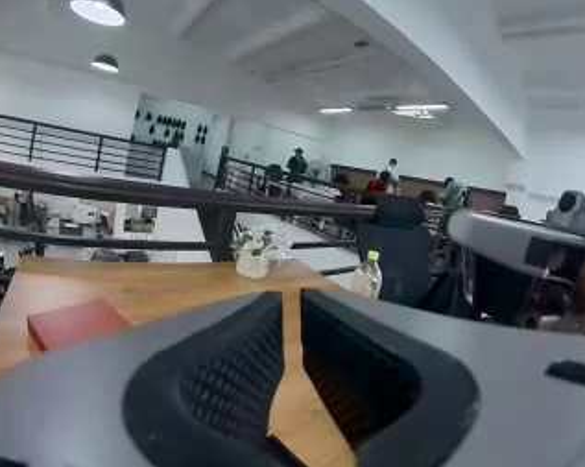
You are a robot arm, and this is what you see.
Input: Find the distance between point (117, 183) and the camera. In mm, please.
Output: The depth is 877 mm.
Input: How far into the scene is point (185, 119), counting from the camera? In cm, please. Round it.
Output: 575 cm or so.
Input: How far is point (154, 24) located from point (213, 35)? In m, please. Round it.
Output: About 1.24 m.
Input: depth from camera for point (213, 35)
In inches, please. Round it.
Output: Its depth is about 170 in.
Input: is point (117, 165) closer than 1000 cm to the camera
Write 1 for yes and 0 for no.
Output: 1
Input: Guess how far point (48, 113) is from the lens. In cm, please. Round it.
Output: Its depth is about 382 cm.
